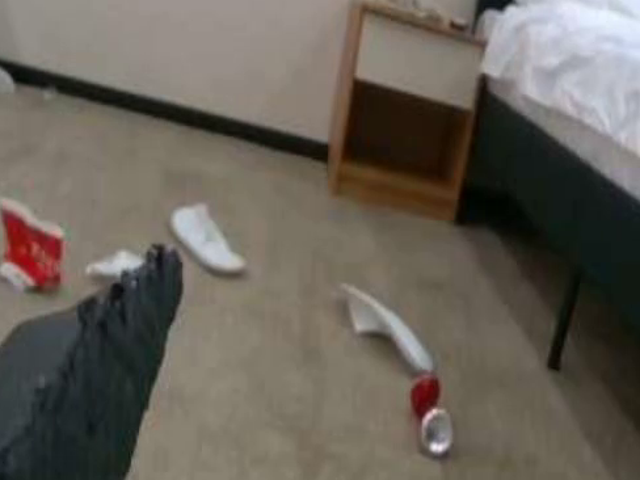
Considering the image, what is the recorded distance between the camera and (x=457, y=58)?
6.109ft

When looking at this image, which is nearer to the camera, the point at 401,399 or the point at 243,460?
the point at 243,460

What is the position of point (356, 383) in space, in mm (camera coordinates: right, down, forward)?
(66, 187, 1101)

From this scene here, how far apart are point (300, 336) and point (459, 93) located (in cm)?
94.4

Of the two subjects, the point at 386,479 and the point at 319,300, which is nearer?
the point at 386,479

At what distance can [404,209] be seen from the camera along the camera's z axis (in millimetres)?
1972

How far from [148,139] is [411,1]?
0.833 metres

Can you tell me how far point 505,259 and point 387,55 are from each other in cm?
55.8

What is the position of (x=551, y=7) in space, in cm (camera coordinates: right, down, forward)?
(61.7, -46.5, 165.4)

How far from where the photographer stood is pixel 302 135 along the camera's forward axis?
7.291ft

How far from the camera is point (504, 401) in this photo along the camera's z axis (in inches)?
45.38

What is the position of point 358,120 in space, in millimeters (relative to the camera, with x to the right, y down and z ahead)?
(124, -273, 1954)

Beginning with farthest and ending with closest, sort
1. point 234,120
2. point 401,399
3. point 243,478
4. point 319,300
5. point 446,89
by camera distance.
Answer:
point 234,120 → point 446,89 → point 319,300 → point 401,399 → point 243,478

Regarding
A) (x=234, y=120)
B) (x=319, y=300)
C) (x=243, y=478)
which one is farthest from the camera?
(x=234, y=120)

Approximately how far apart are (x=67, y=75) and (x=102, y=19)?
0.180 meters

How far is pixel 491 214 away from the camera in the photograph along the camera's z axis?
2144 mm

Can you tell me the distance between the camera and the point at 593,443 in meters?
1.090

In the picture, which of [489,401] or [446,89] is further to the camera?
[446,89]

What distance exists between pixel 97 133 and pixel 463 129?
3.503 ft

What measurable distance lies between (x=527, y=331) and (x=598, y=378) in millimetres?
179

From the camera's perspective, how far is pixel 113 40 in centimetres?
212.5

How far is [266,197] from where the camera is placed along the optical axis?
1.798 metres

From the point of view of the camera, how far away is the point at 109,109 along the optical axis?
2.134 meters
